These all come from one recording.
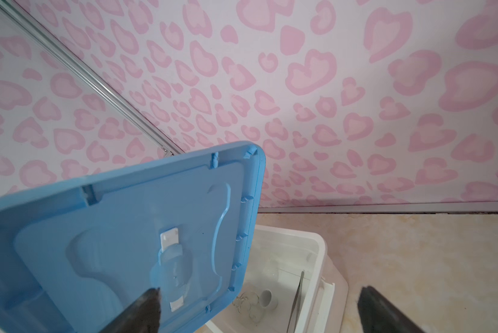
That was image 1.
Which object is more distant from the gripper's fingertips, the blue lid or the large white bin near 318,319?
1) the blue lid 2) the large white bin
2)

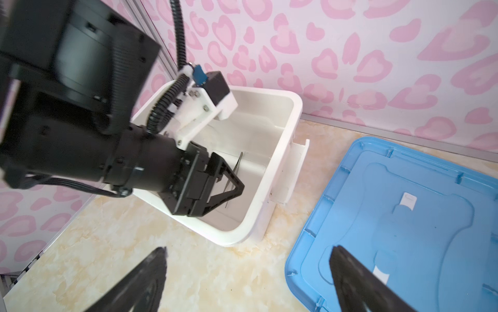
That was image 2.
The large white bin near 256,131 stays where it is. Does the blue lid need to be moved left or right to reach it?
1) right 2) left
2)

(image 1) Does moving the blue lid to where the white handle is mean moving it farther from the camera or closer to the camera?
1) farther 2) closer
1)

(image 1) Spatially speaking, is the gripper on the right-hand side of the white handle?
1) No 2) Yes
1)

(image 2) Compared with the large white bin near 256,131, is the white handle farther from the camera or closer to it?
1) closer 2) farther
1)

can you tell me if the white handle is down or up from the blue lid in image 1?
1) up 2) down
2)

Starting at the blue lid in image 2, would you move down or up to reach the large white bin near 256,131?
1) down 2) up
2)

